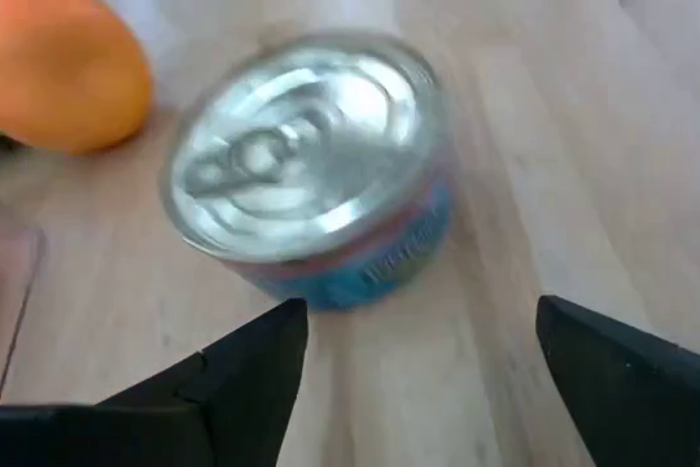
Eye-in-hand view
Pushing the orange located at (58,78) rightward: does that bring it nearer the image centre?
yes

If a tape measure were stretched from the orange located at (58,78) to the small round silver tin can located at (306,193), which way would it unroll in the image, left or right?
right

